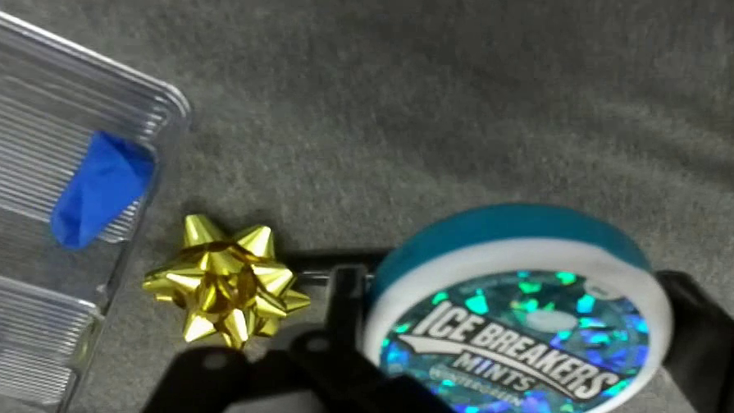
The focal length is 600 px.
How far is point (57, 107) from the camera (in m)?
0.22
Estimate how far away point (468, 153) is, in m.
0.24
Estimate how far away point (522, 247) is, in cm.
13.0
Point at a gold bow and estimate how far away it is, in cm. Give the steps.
Position in the image: (227, 282)
Opposite edges: (184, 230), (269, 337)
Size in pixels = √((269 − 184)² + (337 − 230)²) = 137 px
Real size ≈ 6.3 cm
Depth = focal length × real size ÷ size in pixels = 600 × 6.3 ÷ 137 = 27.6 cm
